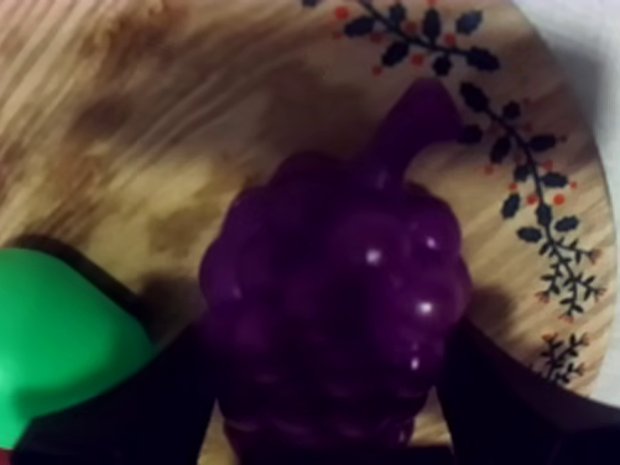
- How far does the surface at column 392, row 25 lie from the point of view of this shot (mm)?
- 114 millimetres from the camera.
- Which one is less deep in the scene, the surface at column 614, row 376 or the surface at column 244, row 51?
- It looks like the surface at column 244, row 51 is nearer.
- Order the surface at column 52, row 132 and the surface at column 29, row 403 by distance to the camera: which is closest?
- The nearer one is the surface at column 29, row 403.
- What depth would a depth sensor at the camera report for the surface at column 22, row 106 (mm)?
- Somewhere near 136 millimetres.
- How far is the surface at column 498, row 135 from where the picture was taken (mm)?
- Roughly 122 millimetres from the viewpoint.
- I'm wondering how far the surface at column 392, row 25 is from the surface at column 244, row 51. In mm, please.
- Looks like 41 millimetres.
